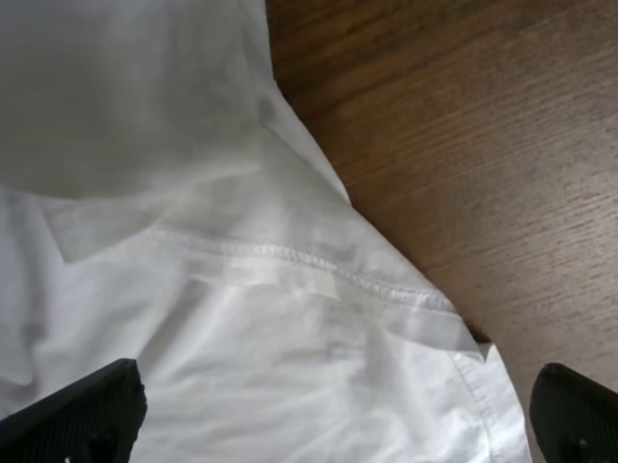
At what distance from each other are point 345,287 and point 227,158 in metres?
0.070

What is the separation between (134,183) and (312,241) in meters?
0.071

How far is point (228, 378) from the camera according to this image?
19.9cm

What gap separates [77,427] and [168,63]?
114 millimetres

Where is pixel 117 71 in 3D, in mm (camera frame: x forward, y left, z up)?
(146, 65, 55)

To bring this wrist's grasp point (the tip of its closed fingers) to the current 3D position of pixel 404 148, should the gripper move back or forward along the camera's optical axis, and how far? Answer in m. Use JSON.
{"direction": "forward", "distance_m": 0.054}

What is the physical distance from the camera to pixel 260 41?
13.8cm

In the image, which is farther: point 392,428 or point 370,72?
point 392,428

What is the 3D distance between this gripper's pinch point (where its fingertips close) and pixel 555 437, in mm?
47

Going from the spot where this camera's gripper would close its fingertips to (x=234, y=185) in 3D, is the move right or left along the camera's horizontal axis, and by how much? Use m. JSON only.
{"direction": "left", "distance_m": 0.034}

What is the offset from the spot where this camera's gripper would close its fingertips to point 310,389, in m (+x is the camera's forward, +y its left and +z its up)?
(0.103, 0.005, -0.040)

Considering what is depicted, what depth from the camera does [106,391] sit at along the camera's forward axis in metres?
0.082

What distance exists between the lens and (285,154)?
0.152m

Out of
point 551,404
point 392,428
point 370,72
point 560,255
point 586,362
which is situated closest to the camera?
point 551,404

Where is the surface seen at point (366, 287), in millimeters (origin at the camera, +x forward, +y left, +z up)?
(173, -24, -23)

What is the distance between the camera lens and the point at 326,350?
0.616 ft

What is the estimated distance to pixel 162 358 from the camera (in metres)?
0.197

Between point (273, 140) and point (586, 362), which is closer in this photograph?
point (273, 140)

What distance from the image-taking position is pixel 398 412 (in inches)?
7.88

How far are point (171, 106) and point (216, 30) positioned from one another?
0.030 meters

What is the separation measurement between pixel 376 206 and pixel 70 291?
0.136m

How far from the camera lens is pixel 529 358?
183 millimetres

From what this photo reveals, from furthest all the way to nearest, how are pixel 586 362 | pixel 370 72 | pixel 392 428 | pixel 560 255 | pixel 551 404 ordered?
pixel 392 428 > pixel 586 362 > pixel 560 255 > pixel 370 72 > pixel 551 404

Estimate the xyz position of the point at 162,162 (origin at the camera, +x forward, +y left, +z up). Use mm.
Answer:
(158, 54, 25)

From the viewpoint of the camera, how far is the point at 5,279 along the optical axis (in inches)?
7.33

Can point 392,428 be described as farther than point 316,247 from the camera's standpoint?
Yes

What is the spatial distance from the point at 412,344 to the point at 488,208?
0.224ft
